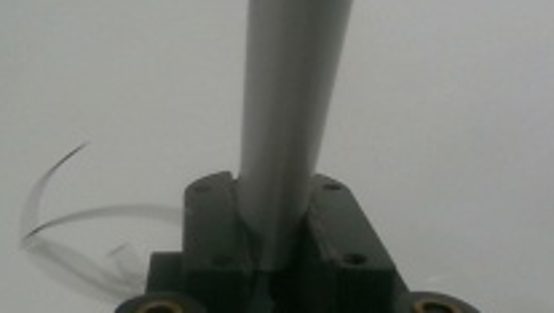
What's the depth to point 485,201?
About 13cm.
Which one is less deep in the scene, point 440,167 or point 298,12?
Point 298,12.
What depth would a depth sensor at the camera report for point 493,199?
About 13cm.
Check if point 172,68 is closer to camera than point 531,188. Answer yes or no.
No.
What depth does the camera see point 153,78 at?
About 18cm.
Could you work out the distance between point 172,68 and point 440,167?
About 9cm.
